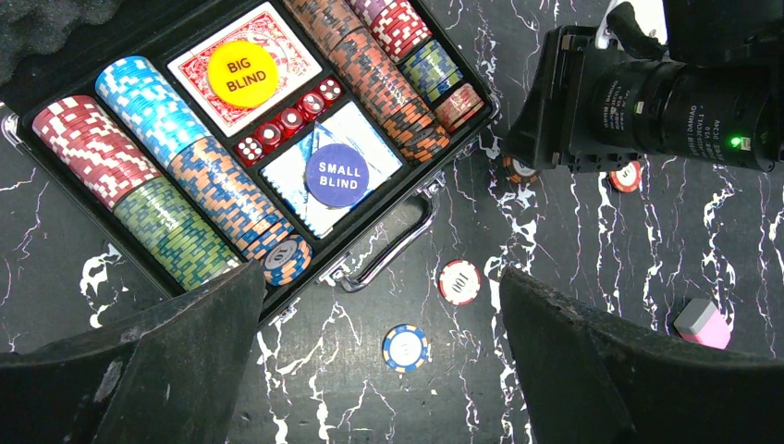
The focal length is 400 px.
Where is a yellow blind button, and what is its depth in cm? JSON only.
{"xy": [240, 67], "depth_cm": 28.4}
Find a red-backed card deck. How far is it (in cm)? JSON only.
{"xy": [260, 28], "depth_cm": 29.7}
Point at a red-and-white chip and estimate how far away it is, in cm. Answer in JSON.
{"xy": [459, 279], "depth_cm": 35.8}
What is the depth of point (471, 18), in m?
0.380
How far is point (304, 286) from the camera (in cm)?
28.9
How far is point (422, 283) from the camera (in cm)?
35.1
